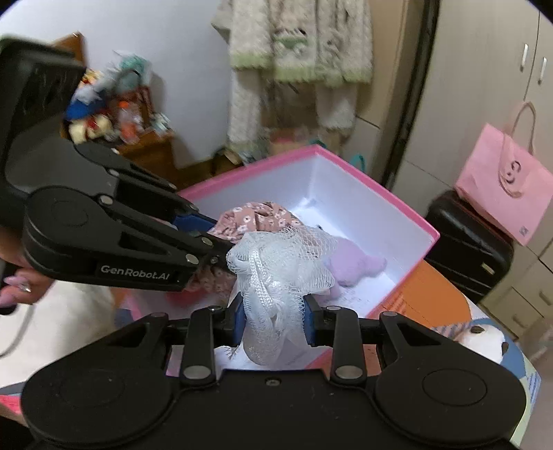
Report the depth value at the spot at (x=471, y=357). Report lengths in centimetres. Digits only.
5.0
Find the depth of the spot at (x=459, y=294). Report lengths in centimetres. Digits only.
31.2
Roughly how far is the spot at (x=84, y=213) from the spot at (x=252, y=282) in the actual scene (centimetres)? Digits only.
8.9
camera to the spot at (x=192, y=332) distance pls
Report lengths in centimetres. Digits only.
7.6
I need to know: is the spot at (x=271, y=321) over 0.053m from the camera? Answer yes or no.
Yes.
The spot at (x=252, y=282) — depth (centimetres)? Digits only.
12.9
